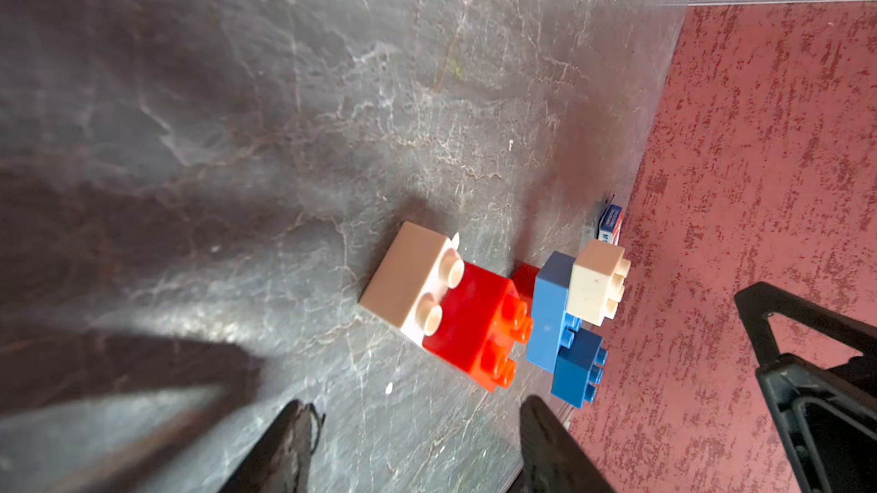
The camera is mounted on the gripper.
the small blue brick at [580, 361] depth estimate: 22.8 cm.
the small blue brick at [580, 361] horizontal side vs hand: Right.
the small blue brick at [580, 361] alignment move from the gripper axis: Right: 10.0 cm, down: 9.4 cm.
